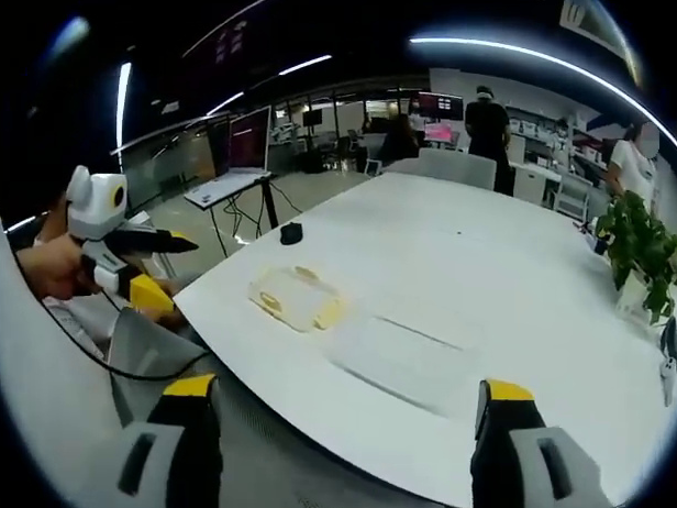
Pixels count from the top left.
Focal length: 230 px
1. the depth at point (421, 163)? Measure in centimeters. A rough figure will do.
115 cm or so.
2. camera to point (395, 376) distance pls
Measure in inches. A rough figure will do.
Its depth is about 11 in.
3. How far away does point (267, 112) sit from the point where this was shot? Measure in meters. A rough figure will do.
I'd estimate 0.64 m.
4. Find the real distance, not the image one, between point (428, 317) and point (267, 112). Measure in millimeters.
749 mm
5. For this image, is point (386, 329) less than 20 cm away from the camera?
no
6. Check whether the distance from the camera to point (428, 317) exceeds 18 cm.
yes
